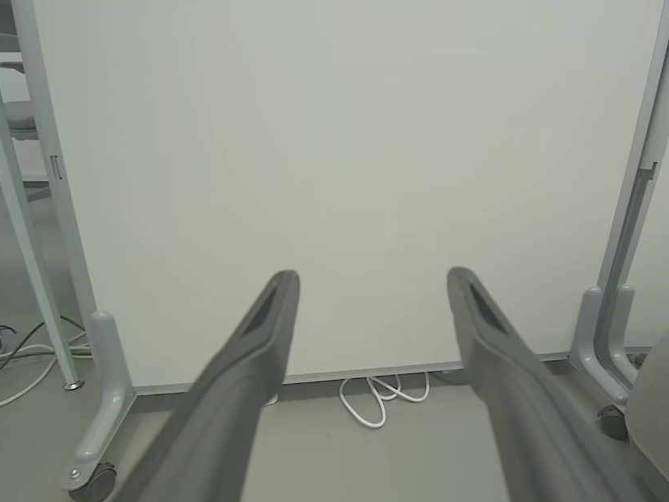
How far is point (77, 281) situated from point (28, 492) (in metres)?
0.358

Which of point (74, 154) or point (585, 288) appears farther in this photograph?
point (585, 288)

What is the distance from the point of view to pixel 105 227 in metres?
0.688

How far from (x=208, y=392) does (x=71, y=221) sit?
2.406ft

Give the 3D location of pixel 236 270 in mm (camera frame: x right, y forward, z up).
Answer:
(-170, 722, -34)

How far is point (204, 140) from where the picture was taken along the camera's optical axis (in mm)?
641

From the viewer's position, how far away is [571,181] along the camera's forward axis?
68.3cm

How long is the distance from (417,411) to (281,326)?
800 mm

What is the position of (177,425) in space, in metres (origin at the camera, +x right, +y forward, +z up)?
(-0.026, 0.068, -0.029)

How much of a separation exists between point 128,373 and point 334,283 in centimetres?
43.2

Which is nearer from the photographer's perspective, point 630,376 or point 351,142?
point 351,142

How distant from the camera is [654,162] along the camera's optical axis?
675 millimetres

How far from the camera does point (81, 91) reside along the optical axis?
2.007 feet

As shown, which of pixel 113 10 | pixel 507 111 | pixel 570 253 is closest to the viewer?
pixel 113 10

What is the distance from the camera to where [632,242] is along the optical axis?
734 mm

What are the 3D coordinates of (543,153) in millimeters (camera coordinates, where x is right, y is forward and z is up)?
(373, 662, 176)

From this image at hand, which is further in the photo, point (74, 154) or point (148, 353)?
point (148, 353)

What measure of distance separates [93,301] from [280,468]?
0.440 m

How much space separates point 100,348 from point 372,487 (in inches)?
21.26

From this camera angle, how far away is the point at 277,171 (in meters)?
0.663

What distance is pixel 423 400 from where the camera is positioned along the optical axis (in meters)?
0.830

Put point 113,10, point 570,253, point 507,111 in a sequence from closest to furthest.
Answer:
point 113,10 < point 507,111 < point 570,253

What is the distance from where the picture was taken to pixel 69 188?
2.176ft
